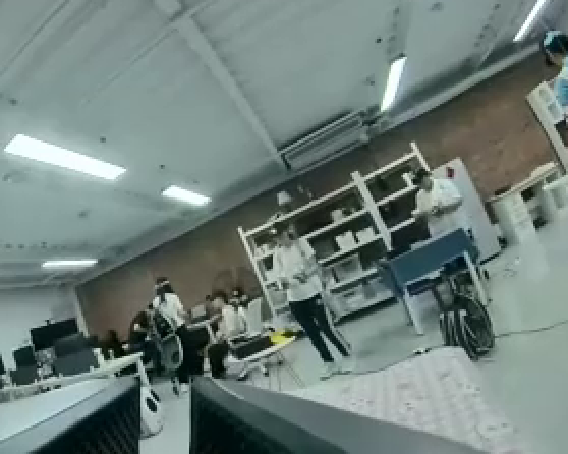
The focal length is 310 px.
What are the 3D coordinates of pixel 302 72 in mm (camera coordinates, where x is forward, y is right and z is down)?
(3272, 275, -1659)

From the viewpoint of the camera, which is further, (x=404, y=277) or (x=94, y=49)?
(x=404, y=277)

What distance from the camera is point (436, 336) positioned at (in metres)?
2.764

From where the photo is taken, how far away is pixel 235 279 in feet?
14.878

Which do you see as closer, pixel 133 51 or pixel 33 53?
pixel 33 53

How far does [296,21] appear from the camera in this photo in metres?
2.505

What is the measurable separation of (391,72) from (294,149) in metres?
1.810

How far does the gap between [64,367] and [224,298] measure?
2.197 metres

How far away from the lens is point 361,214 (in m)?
4.750

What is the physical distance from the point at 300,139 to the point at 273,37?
219.8cm

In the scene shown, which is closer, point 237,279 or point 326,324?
point 326,324

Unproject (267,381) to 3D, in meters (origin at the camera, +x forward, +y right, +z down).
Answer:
(3.211, -0.095, 1.673)

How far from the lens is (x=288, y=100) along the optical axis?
3702mm

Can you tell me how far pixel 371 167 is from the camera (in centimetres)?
488.6

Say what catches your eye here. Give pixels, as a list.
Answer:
- cloth [450,393]

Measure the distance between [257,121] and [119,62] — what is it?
5.915 feet

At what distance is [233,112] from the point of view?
10.844 ft

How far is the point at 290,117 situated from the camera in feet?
13.475
